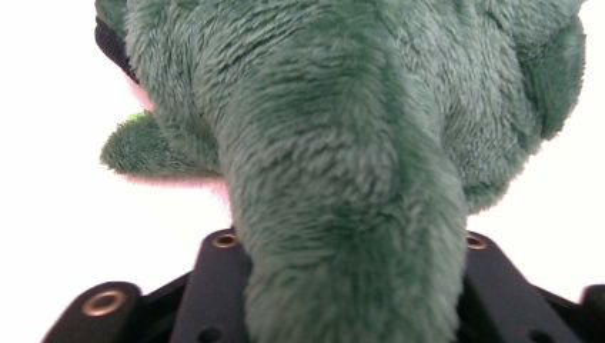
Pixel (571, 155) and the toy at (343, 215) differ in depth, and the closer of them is the toy at (343, 215).
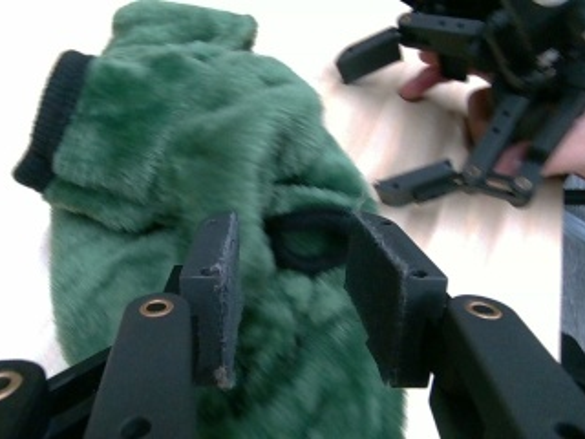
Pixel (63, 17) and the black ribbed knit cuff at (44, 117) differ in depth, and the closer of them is the black ribbed knit cuff at (44, 117).
